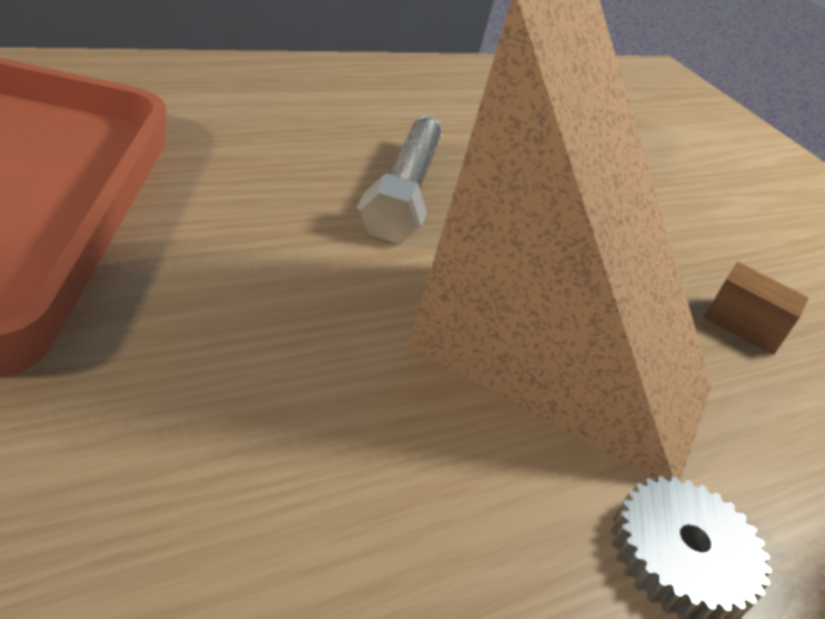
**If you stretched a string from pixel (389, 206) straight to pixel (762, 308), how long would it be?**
206 mm

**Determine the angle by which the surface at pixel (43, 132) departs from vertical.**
90 deg

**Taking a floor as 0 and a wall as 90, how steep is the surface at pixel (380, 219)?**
90 deg

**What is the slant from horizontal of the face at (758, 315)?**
90 deg

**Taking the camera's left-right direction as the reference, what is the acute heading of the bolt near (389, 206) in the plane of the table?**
78 deg

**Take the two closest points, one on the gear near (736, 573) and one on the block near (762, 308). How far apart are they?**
137 mm

